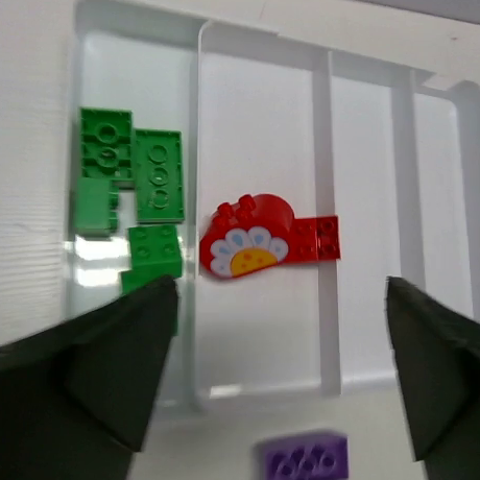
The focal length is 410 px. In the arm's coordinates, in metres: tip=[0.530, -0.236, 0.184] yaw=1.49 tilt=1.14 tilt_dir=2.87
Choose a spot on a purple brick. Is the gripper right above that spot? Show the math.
Purple brick: at (310, 459)
Where the gripper would land: (202, 306)
Offset right in the image ~ 0.080 m
Offset up in the image ~ -0.106 m
Image right, in the arm's axes = (cos(yaw), sin(yaw)) = (cos(1.49), sin(1.49)) = (0.081, 0.997)
Image up, in the arm's axes = (-sin(yaw), cos(yaw)) = (-0.997, 0.081)
Move = offset right * image right + offset up * image up = 0.080 * (0.081, 0.997) + (-0.106) * (-0.997, 0.081) = (0.112, 0.071) m
Goal = tip + move = (0.530, -0.236) + (0.112, 0.071) = (0.642, -0.165) m
Distance to move = sqrt(0.112**2 + 0.071**2) = 0.133 m
Lined up (within 0.02 m)? 0.133 >= 0.02, so no
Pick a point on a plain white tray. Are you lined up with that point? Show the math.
Plain white tray: at (376, 142)
Where the gripper would land: (202, 306)
Offset right in the image ~ 0.144 m
Offset up in the image ~ 0.147 m
Image right, in the arm's axes = (cos(yaw), sin(yaw)) = (cos(1.49), sin(1.49)) = (0.081, 0.997)
Image up, in the arm's axes = (-sin(yaw), cos(yaw)) = (-0.997, 0.081)
Move = offset right * image right + offset up * image up = 0.144 * (0.081, 0.997) + 0.147 * (-0.997, 0.081) = (-0.135, 0.155) m
Goal = tip + move = (0.530, -0.236) + (-0.135, 0.155) = (0.395, -0.081) m
Distance to move = sqrt((-0.135)**2 + 0.155**2) = 0.206 m
Lined up (within 0.02 m)? 0.206 >= 0.02, so no
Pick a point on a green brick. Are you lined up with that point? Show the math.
Green brick: at (106, 128)
Where the gripper would land: (202, 306)
Offset right in the image ~ -0.072 m
Offset up in the image ~ 0.112 m
Image right, in the arm's axes = (cos(yaw), sin(yaw)) = (cos(1.49), sin(1.49)) = (0.081, 0.997)
Image up, in the arm's axes = (-sin(yaw), cos(yaw)) = (-0.997, 0.081)
Move = offset right * image right + offset up * image up = -0.072 * (0.081, 0.997) + 0.112 * (-0.997, 0.081) = (-0.117, -0.063) m
Goal = tip + move = (0.530, -0.236) + (-0.117, -0.063) = (0.413, -0.299) m
Distance to move = sqrt((-0.117)**2 + (-0.063)**2) = 0.133 m
Lined up (within 0.02 m)? 0.133 >= 0.02, so no
